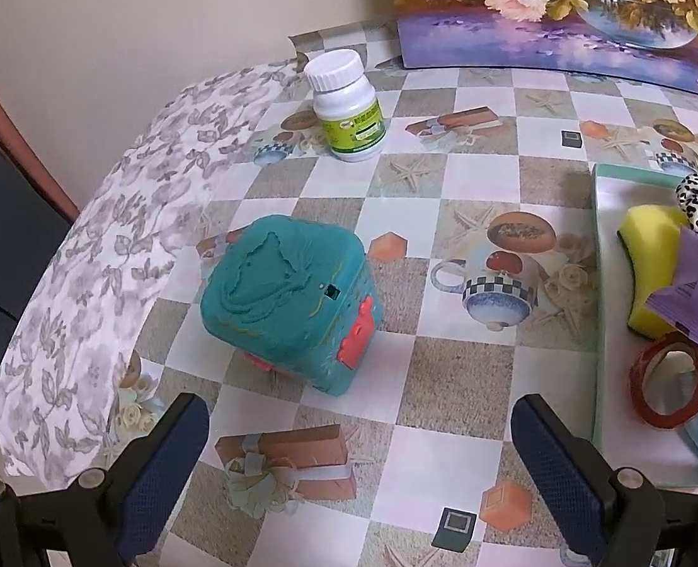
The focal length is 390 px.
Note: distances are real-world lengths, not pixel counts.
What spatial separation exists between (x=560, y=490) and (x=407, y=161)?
320 mm

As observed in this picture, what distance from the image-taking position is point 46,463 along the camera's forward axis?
279 millimetres

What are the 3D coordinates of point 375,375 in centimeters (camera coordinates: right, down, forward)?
(1.7, 6.0, 24.6)

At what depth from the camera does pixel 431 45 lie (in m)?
0.412

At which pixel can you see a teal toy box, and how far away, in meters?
(290,295), 0.189 meters

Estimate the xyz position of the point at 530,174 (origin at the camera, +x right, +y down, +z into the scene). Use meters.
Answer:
(0.156, -0.094, 0.298)

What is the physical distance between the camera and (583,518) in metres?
0.061

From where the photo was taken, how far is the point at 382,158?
1.178 ft

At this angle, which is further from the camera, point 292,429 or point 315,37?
point 315,37

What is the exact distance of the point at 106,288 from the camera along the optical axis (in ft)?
1.262

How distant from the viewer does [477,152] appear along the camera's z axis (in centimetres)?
32.9

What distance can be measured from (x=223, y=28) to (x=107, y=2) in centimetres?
31.1

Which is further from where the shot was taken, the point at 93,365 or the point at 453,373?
the point at 93,365

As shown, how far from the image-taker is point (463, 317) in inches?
9.85

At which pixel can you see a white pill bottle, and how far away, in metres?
(347, 106), 0.311 metres

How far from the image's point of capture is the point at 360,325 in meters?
0.223

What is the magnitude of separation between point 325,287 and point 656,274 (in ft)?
0.671

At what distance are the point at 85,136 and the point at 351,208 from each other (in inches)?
41.38

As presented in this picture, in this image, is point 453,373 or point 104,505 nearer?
point 104,505
